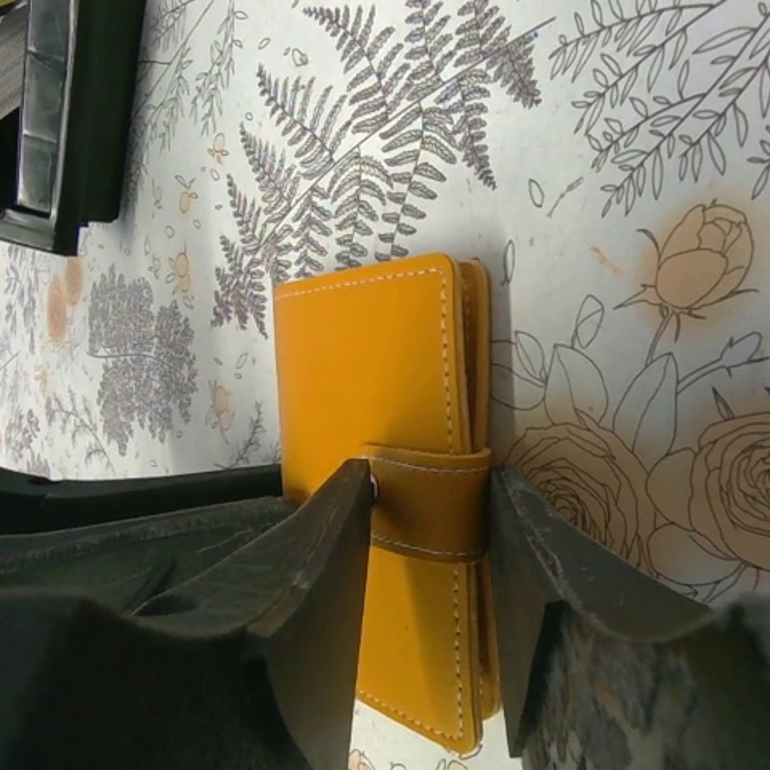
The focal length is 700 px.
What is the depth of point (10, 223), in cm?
28.0
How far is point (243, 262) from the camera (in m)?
0.234
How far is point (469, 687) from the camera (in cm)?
14.6
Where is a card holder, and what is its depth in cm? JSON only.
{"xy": [382, 324], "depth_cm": 16.0}
